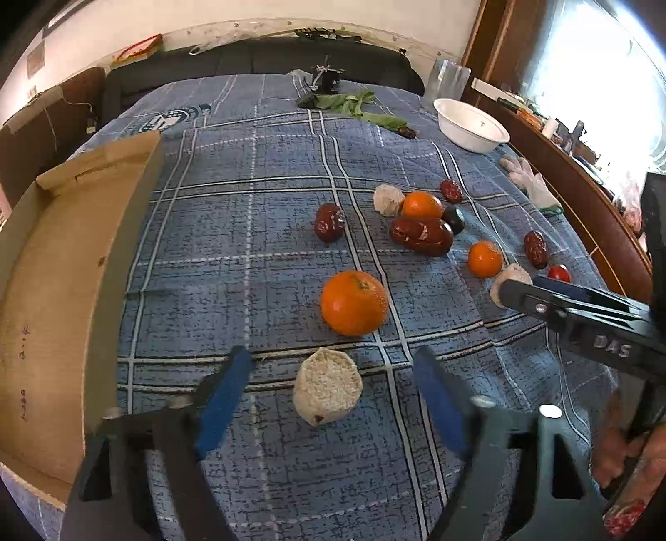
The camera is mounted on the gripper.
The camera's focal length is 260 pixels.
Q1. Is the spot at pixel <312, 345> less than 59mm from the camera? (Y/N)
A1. N

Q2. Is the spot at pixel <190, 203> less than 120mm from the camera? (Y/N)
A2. N

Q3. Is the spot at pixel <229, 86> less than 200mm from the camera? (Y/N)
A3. N

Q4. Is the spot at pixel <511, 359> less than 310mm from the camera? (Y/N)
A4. Y

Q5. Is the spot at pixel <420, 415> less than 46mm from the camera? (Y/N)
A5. N

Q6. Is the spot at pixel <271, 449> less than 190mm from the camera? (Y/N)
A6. Y

